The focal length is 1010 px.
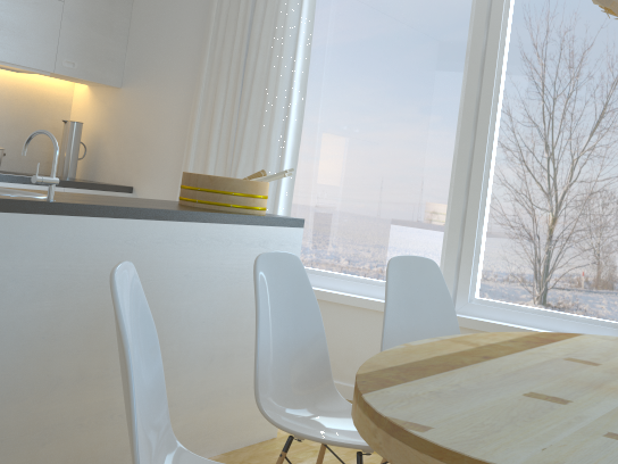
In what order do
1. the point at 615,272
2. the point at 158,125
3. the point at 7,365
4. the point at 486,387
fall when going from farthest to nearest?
the point at 158,125
the point at 615,272
the point at 7,365
the point at 486,387

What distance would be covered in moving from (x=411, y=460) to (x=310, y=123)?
13.6 feet

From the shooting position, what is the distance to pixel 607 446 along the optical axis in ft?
5.71

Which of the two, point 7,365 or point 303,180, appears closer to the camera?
point 7,365

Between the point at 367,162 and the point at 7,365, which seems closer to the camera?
the point at 7,365

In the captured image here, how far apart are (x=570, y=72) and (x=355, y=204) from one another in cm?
136

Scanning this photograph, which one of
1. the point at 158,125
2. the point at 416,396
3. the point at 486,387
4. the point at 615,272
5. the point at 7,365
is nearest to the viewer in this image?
the point at 416,396

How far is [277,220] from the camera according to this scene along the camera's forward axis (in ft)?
13.8

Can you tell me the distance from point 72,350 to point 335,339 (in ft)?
8.00

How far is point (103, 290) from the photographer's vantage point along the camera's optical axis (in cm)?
331

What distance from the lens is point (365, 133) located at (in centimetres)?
552

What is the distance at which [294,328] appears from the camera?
293cm

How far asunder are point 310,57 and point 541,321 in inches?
76.8

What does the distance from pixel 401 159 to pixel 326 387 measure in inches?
102

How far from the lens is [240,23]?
5740mm

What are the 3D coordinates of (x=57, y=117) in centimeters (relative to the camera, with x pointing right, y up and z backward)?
(-160, 73, -634)

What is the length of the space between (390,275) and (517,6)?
2254 millimetres

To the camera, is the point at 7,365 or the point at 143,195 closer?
the point at 7,365

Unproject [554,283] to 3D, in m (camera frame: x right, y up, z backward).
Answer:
(1.21, -0.25, -5.00)

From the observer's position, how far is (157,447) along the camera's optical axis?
84.4 inches

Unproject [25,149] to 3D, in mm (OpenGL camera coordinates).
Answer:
(-898, 261, -3168)

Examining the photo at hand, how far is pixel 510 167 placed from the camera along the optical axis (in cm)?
512

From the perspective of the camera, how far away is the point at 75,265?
317 centimetres
